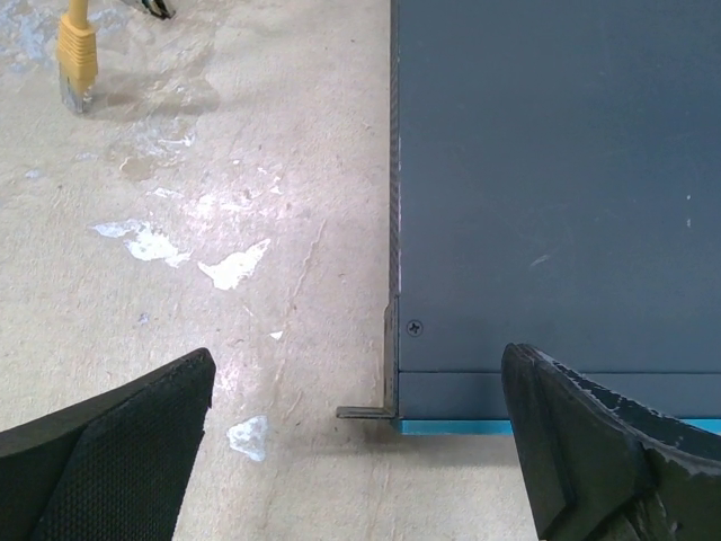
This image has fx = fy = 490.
Seen from the camera, which is farther off, the surface at (596, 319) or the surface at (265, 348)?
The surface at (265, 348)
Range to the surface at (598, 349) (millimetres)? Roughly is fine.
Roughly 163 millimetres
Note to self: check how much farther the surface at (65, 354) is from the camera than the surface at (631, 287). [millimetres] Roughly is fine.
Roughly 32 millimetres
The surface at (306, 152) closer than 300 millimetres to the lens? (Y/N)
Y
